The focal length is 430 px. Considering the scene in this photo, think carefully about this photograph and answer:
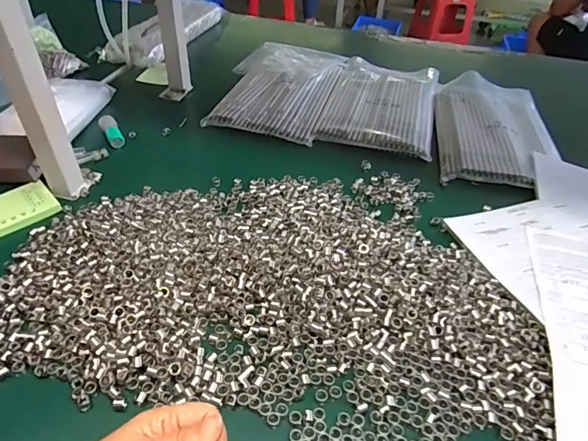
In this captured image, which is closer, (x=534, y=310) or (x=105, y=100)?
(x=534, y=310)

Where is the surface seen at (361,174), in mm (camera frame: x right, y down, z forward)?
(98, -68, 626)

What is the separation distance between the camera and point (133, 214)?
0.505 m

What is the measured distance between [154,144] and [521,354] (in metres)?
0.560

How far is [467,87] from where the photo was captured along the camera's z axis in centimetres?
82.5

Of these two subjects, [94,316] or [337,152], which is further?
[337,152]

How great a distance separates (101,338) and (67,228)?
169 mm

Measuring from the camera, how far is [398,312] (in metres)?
0.414

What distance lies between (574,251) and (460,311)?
183mm

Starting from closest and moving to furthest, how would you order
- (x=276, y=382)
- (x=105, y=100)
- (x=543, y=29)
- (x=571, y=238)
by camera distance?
1. (x=276, y=382)
2. (x=571, y=238)
3. (x=105, y=100)
4. (x=543, y=29)

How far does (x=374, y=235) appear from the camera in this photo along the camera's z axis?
49.1 cm

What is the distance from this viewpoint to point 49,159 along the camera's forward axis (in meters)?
0.535

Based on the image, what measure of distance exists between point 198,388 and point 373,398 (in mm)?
146

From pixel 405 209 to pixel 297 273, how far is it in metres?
0.199

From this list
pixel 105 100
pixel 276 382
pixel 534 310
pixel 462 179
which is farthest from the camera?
pixel 105 100

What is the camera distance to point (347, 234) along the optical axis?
1.602ft

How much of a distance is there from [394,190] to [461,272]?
16.7 centimetres

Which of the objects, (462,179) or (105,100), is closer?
(462,179)

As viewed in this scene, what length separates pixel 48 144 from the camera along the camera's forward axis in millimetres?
513

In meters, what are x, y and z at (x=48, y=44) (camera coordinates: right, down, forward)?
(-0.480, -0.345, 0.839)

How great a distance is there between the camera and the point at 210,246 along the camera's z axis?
0.466 meters

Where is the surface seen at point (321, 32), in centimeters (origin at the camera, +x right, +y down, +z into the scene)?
(7.0, -47.7, 108.6)

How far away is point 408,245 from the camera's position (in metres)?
0.488
